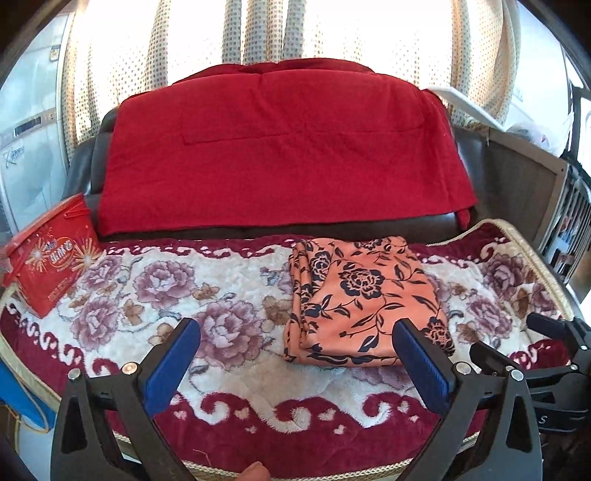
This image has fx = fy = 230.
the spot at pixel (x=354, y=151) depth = 542 mm.
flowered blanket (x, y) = (x=166, y=296)
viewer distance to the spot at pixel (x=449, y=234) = 561 mm.
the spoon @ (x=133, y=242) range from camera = Not in frame.
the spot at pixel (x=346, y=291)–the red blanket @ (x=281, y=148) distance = 414 mm.
